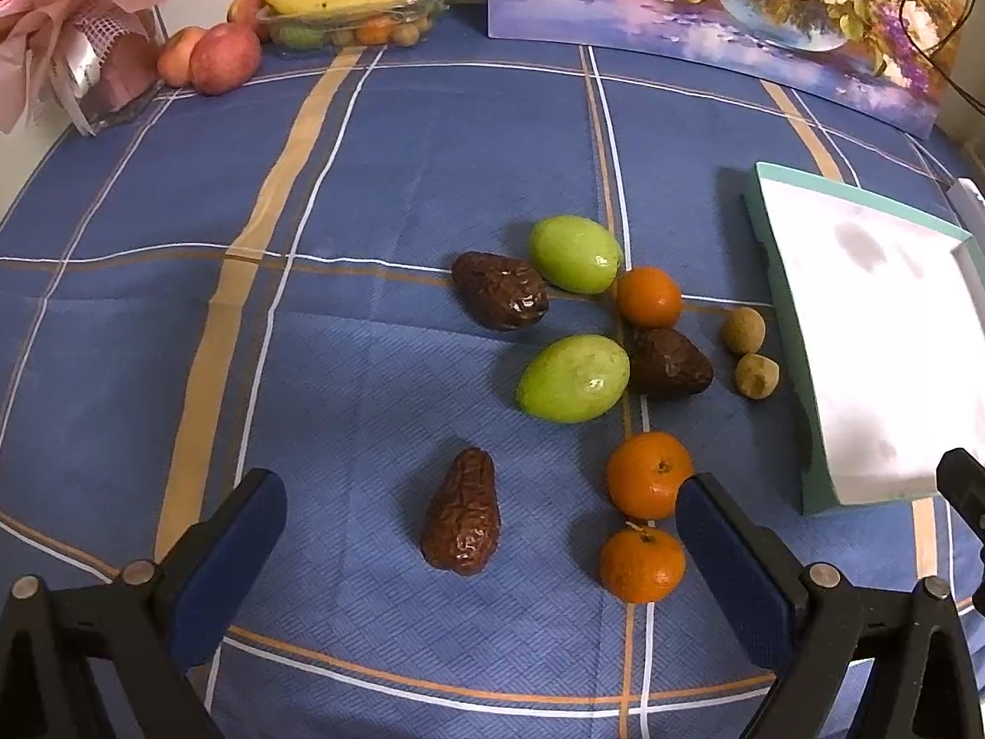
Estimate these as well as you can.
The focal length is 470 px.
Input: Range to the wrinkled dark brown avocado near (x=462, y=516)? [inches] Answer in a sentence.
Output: From where the picture was taken, the wrinkled dark brown avocado near (x=462, y=516) is about 6.8 inches away.
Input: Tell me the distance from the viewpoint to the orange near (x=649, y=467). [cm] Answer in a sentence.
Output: The range from the camera to the orange near (x=649, y=467) is 17.8 centimeters.
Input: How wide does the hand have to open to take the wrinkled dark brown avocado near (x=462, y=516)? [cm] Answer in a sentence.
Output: The wrinkled dark brown avocado near (x=462, y=516) is approximately 2.9 centimeters in width.
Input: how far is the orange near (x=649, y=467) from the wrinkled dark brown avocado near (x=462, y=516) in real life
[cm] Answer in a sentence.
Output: Measured point to point, the wrinkled dark brown avocado near (x=462, y=516) and the orange near (x=649, y=467) are 7.8 centimeters apart.
